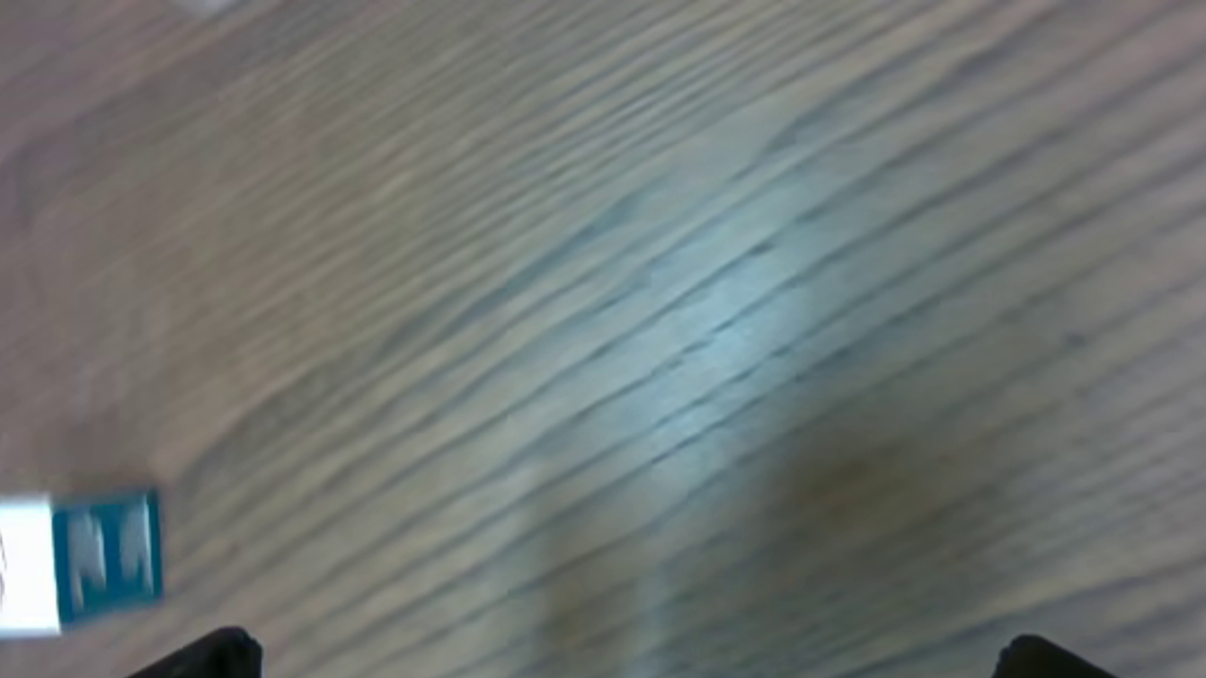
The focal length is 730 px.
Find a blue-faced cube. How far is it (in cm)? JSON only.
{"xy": [52, 555], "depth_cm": 17.3}
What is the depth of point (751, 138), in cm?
16.9
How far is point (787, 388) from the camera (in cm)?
16.7
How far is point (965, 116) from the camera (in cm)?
16.0
